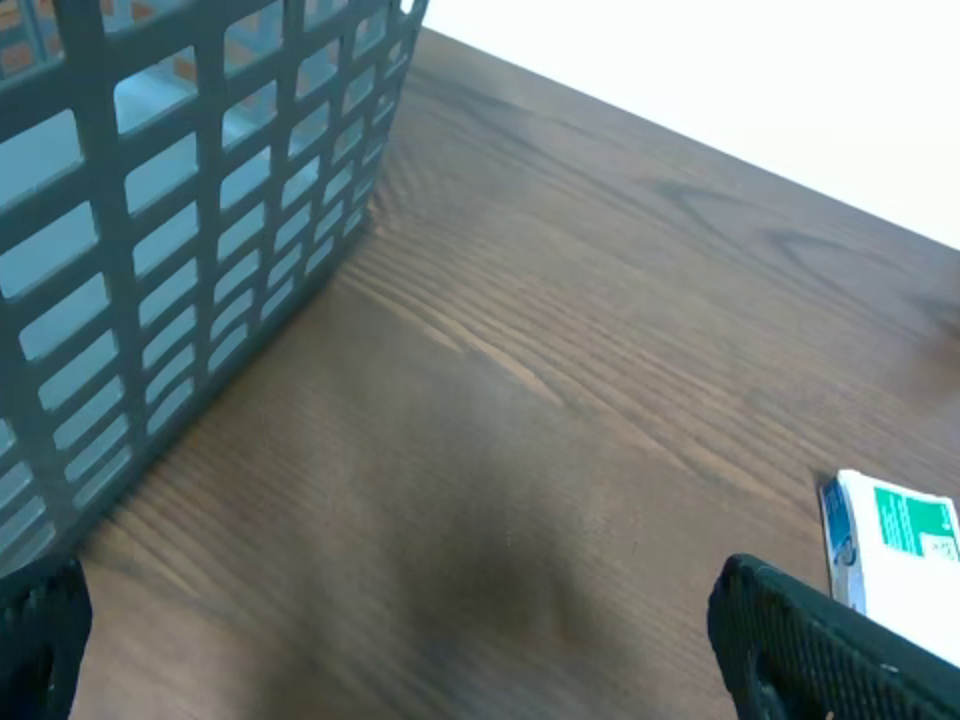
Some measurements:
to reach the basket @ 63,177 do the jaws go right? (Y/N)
N.
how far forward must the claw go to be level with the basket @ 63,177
6.4 centimeters.
